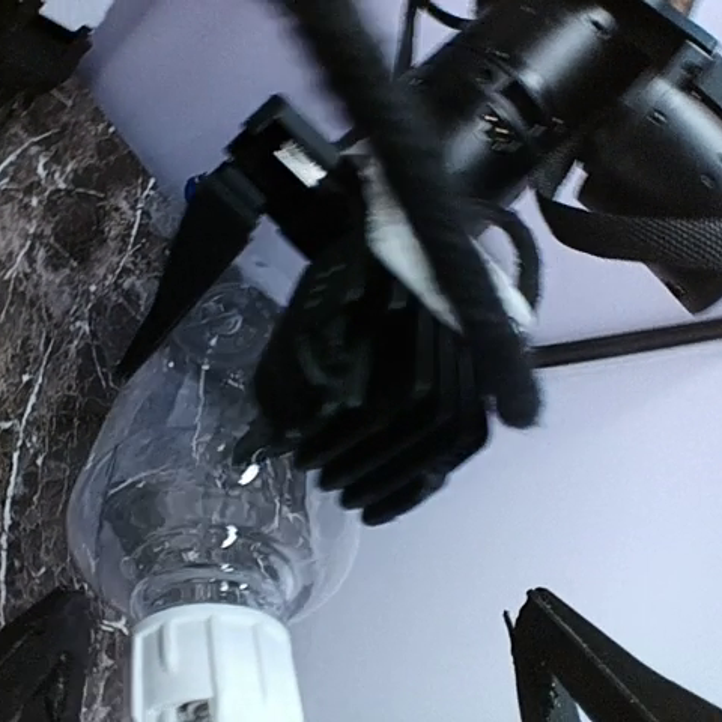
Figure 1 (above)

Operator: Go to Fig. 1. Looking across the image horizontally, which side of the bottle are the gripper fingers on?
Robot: right
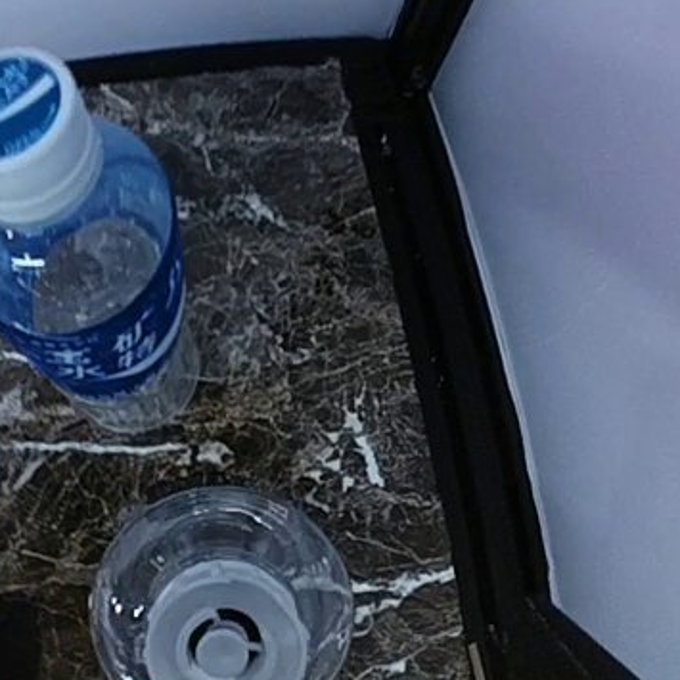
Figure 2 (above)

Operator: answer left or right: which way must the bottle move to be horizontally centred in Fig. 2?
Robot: right
